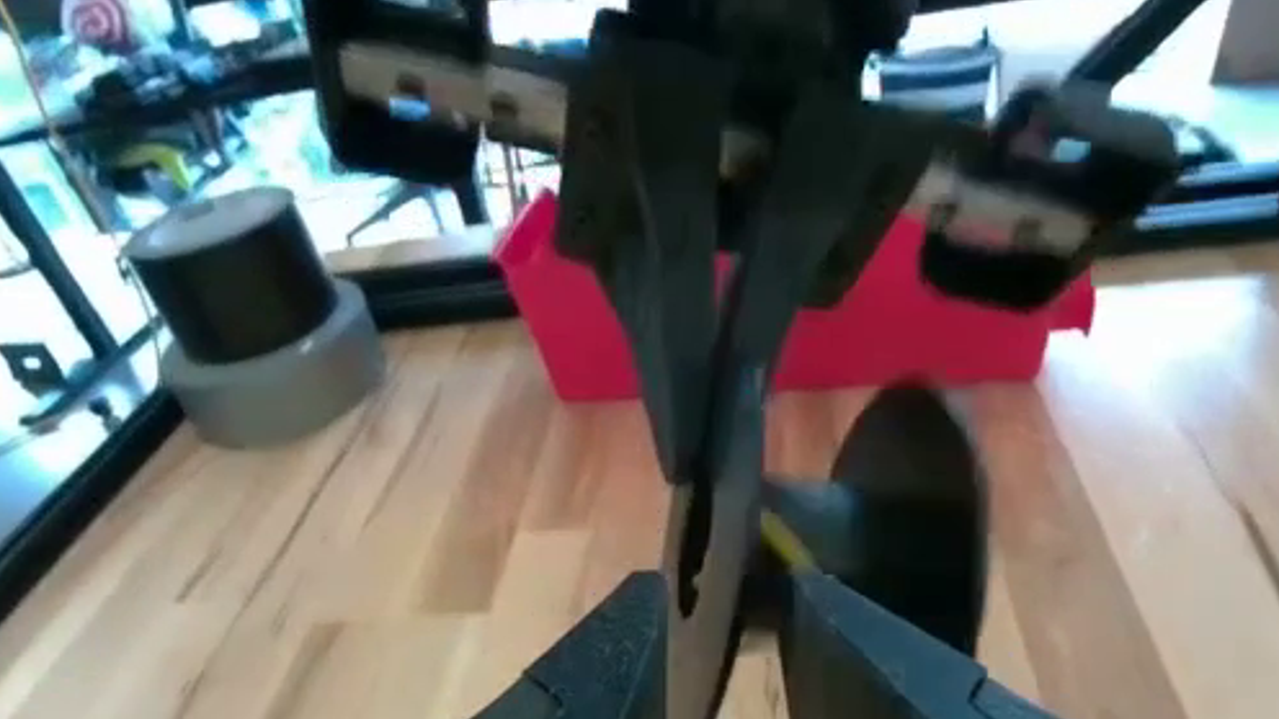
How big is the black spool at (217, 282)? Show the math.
True size ≈ 9.8 cm
Endpoints: (159, 310), (311, 240)
Size in the image = √((311 − 159)² + (310 − 240)²) = 167 px
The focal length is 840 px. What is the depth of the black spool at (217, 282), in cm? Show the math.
Distance from the camera = focal length × true size / size in the image = 840 × 9.8 / 167 = 49.3 cm
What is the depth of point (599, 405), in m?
0.496
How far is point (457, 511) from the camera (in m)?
0.438
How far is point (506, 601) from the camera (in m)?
0.380
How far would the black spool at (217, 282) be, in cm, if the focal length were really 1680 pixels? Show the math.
Distance from the camera = focal length × true size / size in the image = 1680 × 9.8 / 167 = 98.6 cm
